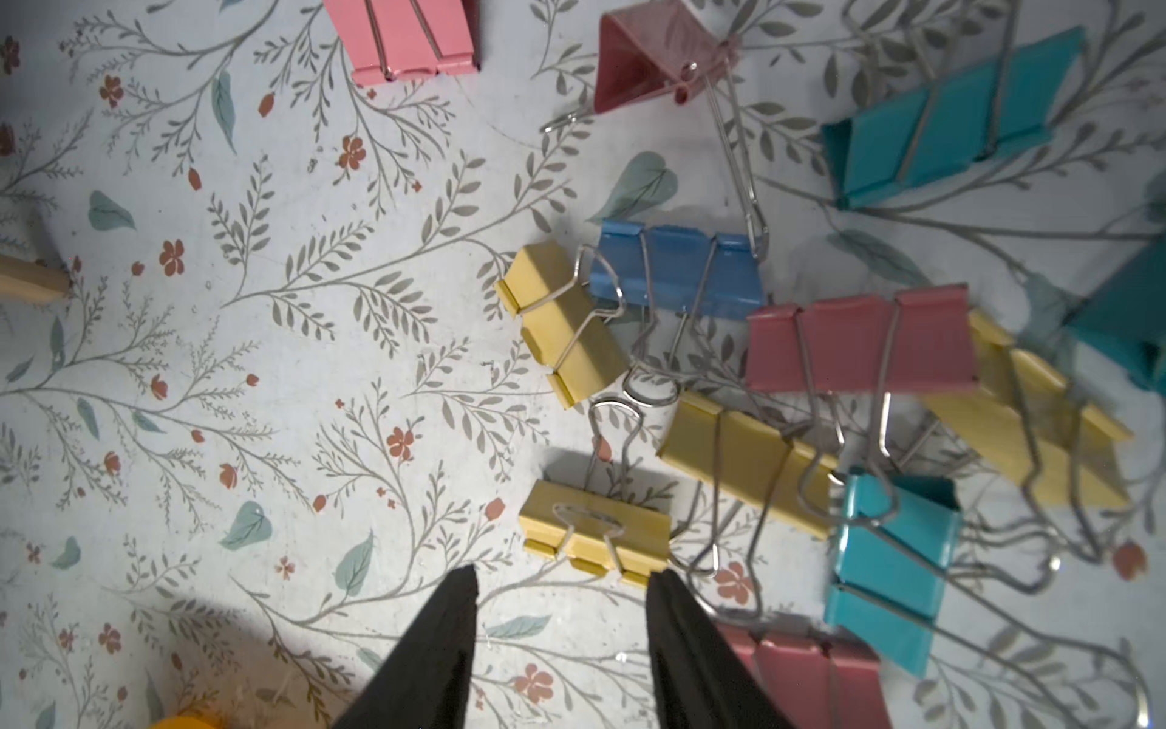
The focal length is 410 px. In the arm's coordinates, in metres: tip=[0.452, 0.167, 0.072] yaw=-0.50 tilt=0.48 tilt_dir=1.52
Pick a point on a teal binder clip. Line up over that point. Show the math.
Teal binder clip: at (978, 115)
Spot straight below the gripper: (596, 512)
Offset right in the picture ≈ 0.102 m
Offset up in the picture ≈ 0.110 m
Picture right, in the arm's axes = (cos(yaw), sin(yaw)) = (cos(-0.50), sin(-0.50)) = (0.878, -0.479)
Picture up, in the arm's axes = (-sin(yaw), cos(yaw)) = (0.479, 0.878)
Move = offset right × picture right + offset up × picture up = 0.102 × (0.878, -0.479) + 0.110 × (0.479, 0.878) = (0.142, 0.048) m
Goal = tip + move = (0.452, 0.167) + (0.142, 0.048) = (0.594, 0.215) m
Length of the move = √(0.142² + 0.048²) = 0.150 m
Lined up to begin with (within 0.02 m)? 0.150 ≥ 0.02, so no
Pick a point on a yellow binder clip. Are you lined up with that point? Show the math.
Yellow binder clip: at (540, 292)
Spot straight below the gripper: (596, 512)
Offset right in the picture ≈ -0.020 m
Offset up in the picture ≈ 0.069 m
Picture right, in the arm's axes = (cos(yaw), sin(yaw)) = (cos(-0.50), sin(-0.50)) = (0.878, -0.479)
Picture up, in the arm's axes = (-sin(yaw), cos(yaw)) = (0.479, 0.878)
Move = offset right × picture right + offset up × picture up = -0.020 × (0.878, -0.479) + 0.069 × (0.479, 0.878) = (0.015, 0.070) m
Goal = tip + move = (0.452, 0.167) + (0.015, 0.070) = (0.467, 0.237) m
Length of the move = √(0.015² + 0.070²) = 0.072 m
Lined up (within 0.02 m)? 0.072 ≥ 0.02, so no
